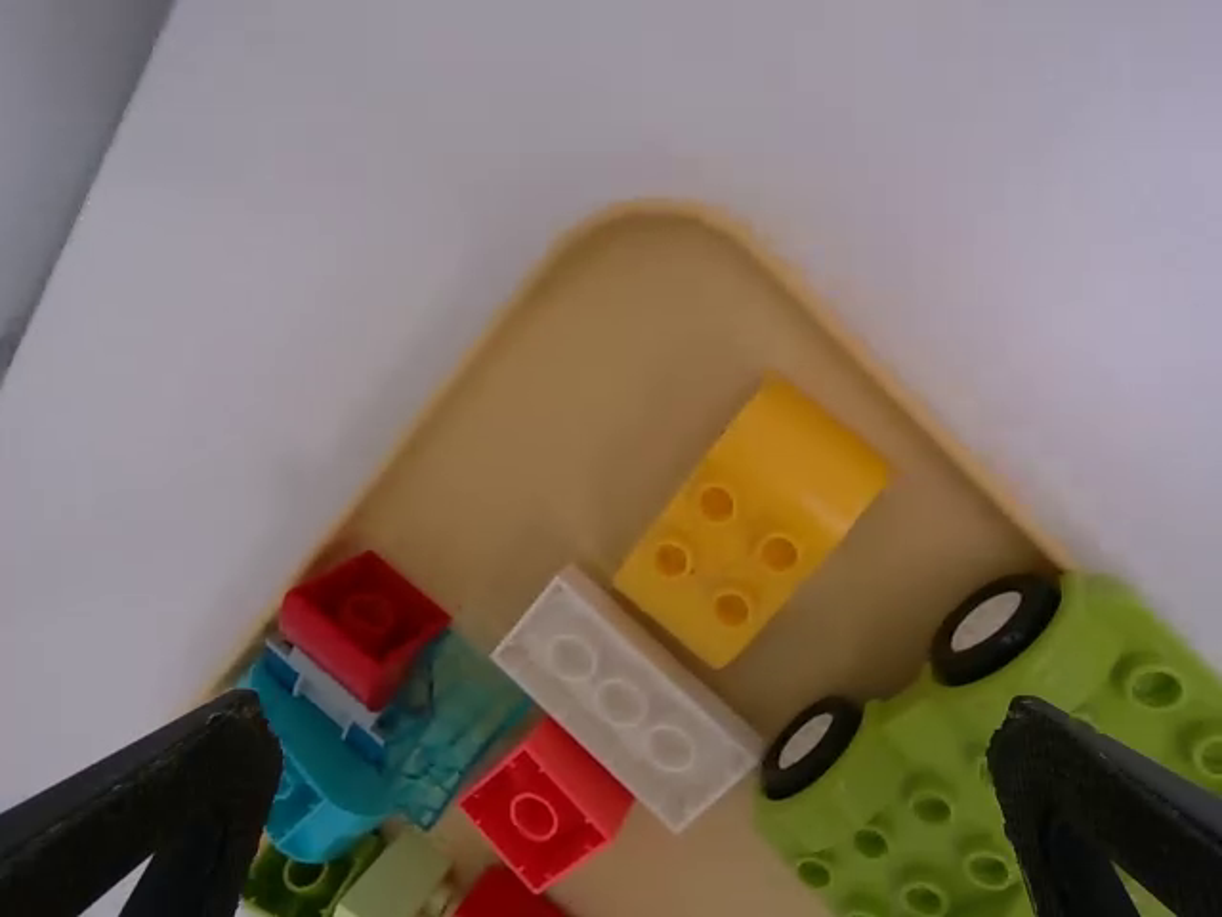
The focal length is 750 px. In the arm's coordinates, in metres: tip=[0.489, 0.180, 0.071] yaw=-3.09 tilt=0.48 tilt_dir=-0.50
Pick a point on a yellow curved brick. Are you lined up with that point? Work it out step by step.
Yellow curved brick: at (755, 520)
Where the gripper would land: (757, 572)
Offset right in the image ≈ -0.001 m
Offset up in the image ≈ 0.011 m
Image right, in the arm's axes = (cos(yaw), sin(yaw)) = (cos(-3.09), sin(-3.09)) = (-0.999, -0.052)
Image up, in the arm's axes = (-sin(yaw), cos(yaw)) = (0.052, -0.999)
Move = offset right · image right + offset up · image up = -0.001 · (-0.999, -0.052) + 0.011 · (0.052, -0.999) = (0.002, -0.011) m
Target = tip + move = (0.489, 0.180) + (0.002, -0.011) = (0.491, 0.169) m
Distance to move = √(0.002² + (-0.011)²) = 0.011 m
Lined up (within 0.02 m)? 0.011 < 0.02, so yes
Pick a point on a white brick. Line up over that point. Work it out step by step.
White brick: at (627, 696)
Where the gripper would land: (757, 572)
Offset right in the image ≈ -0.033 m
Offset up in the image ≈ -0.037 m
Image right, in the arm's axes = (cos(yaw), sin(yaw)) = (cos(-3.09), sin(-3.09)) = (-0.999, -0.052)
Image up, in the arm's axes = (-sin(yaw), cos(yaw)) = (0.052, -0.999)
Move = offset right · image right + offset up · image up = -0.033 · (-0.999, -0.052) + (-0.037) · (0.052, -0.999) = (0.031, 0.039) m
Target = tip + move = (0.489, 0.180) + (0.031, 0.039) = (0.520, 0.219) m
Distance to move = √(0.031² + 0.039²) = 0.050 m
Lined up before the move (within 0.02 m)? 0.050 ≥ 0.02, so no
